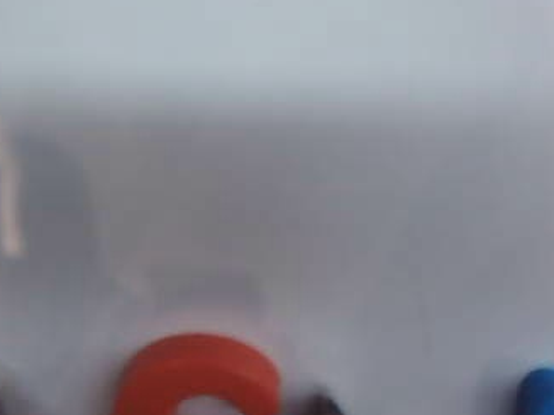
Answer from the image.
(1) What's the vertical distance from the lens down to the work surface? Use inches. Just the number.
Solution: 3.4
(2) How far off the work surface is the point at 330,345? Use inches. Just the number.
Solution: 0.0
